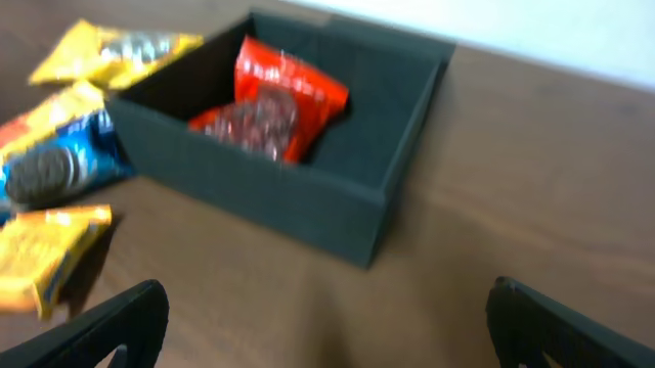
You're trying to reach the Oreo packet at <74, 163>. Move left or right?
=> Easy: left.
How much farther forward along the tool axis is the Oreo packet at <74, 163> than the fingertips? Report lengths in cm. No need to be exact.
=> 15 cm ahead.
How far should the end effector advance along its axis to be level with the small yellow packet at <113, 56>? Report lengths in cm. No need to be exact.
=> 30 cm along the approach axis.
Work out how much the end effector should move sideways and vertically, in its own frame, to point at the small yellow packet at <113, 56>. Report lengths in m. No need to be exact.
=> The gripper should go 0.23 m left and 0.05 m up.
